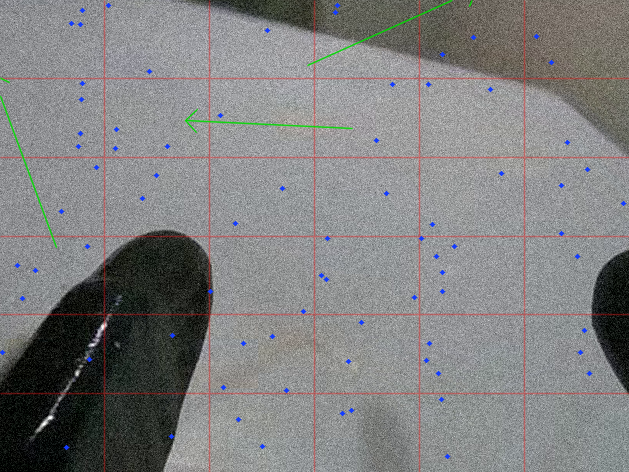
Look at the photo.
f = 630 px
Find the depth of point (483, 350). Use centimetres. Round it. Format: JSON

{"value_cm": 27}

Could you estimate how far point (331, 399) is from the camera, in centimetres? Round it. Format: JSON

{"value_cm": 22}

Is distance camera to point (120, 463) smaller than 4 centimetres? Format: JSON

{"value": false}

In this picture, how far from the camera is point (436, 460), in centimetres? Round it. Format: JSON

{"value_cm": 21}

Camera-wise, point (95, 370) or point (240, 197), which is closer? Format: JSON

{"value": "point (95, 370)"}

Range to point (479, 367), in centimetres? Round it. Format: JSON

{"value_cm": 25}

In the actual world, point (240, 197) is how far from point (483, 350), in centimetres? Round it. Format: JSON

{"value_cm": 15}

